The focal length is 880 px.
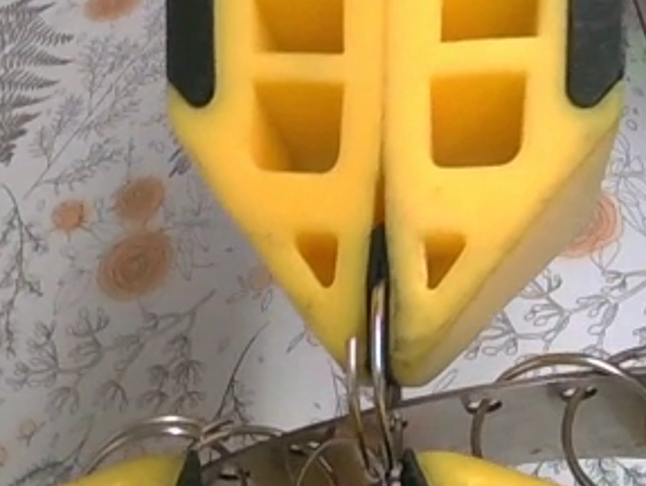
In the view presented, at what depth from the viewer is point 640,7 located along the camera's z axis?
0.444 meters

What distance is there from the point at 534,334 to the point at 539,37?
0.917 feet

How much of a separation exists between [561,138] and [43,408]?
34.2 cm

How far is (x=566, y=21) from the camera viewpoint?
92 millimetres

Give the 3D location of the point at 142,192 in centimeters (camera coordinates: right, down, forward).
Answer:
(-9.4, -2.6, 45.1)

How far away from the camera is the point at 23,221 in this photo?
458mm

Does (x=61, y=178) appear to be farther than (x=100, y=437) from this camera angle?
Yes

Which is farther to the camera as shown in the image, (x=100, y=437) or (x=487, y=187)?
(x=100, y=437)

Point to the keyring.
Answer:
(638, 408)

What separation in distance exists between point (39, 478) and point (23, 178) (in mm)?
177

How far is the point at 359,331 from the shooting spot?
9.7 cm

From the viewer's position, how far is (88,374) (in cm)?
39.4

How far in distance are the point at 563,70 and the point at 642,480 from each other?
10.18 inches

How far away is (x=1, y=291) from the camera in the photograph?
43.4 cm

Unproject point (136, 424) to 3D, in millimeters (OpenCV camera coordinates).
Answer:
(-79, 76, 374)

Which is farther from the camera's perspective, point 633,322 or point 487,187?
point 633,322

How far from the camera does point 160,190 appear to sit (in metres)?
0.449

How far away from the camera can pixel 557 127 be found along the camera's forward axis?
92mm
